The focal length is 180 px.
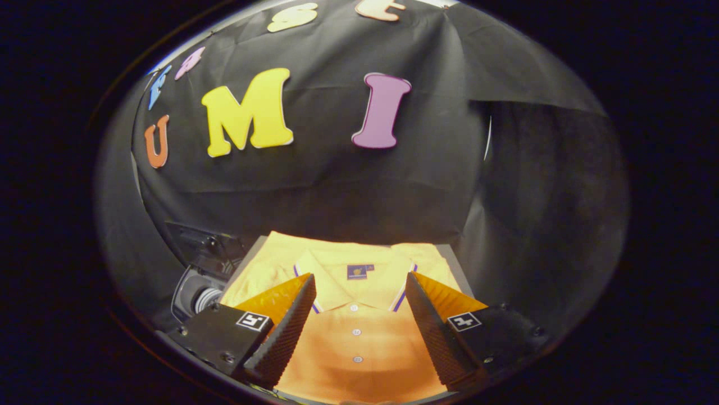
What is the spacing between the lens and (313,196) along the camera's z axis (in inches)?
23.28

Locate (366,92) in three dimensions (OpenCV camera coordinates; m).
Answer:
(0.005, -0.378, 0.432)

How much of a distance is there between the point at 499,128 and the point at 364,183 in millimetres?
492

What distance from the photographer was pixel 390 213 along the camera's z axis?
60.1 cm

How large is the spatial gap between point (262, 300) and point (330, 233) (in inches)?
22.33

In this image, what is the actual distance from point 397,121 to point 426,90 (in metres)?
0.16

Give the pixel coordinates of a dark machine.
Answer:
(199, 270)

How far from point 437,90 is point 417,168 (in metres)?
0.31

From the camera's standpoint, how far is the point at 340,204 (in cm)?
59.8

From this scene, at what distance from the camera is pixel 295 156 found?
1.723 feet

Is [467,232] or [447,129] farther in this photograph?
[467,232]

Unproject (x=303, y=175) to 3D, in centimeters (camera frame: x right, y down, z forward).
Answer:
(-20.0, -11.1, 55.7)

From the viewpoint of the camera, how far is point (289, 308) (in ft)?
0.28

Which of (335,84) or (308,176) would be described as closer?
(335,84)

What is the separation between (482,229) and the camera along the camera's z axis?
21.52 inches

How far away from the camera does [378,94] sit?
43.4cm

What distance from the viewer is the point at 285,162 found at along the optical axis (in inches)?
21.03

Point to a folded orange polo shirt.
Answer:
(359, 337)

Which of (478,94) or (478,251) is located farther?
(478,251)
